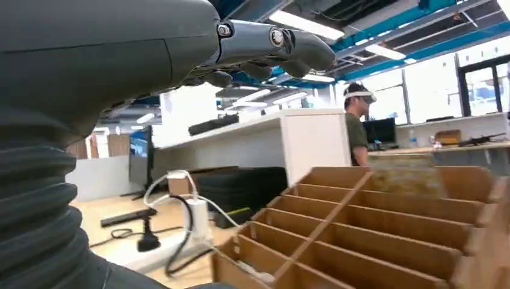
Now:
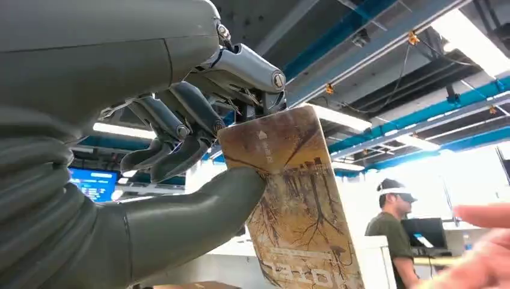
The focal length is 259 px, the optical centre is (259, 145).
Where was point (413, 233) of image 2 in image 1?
[371, 132]
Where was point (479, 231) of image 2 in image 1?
[423, 127]
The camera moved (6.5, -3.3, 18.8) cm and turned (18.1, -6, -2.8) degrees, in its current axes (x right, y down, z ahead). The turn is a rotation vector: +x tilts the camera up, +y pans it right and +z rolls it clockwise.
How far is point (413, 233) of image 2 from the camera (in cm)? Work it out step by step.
Match in image 1: (371, 132)
Lens distortion: small
Without the rotation = (371, 132) rotated by (-18.1, 6, 2.8) degrees = (409, 224)
Parallax in y = 224 − 233 = -9 px, too small to triangulate
Depth by eye ≈ 234.8 cm
